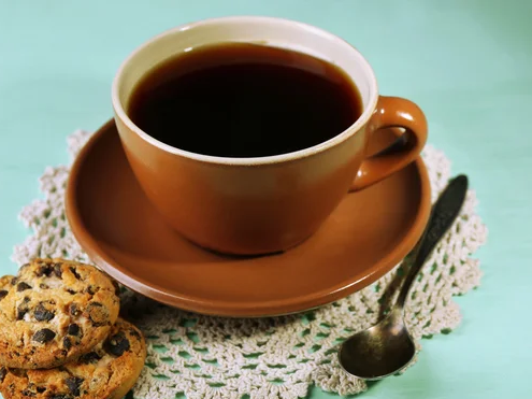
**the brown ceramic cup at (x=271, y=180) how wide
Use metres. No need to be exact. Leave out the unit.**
0.09

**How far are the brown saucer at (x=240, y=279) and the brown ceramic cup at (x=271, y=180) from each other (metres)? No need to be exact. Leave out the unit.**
0.05

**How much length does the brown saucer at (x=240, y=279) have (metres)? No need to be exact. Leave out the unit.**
0.14

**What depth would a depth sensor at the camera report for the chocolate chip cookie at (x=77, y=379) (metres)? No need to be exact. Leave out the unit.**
0.44

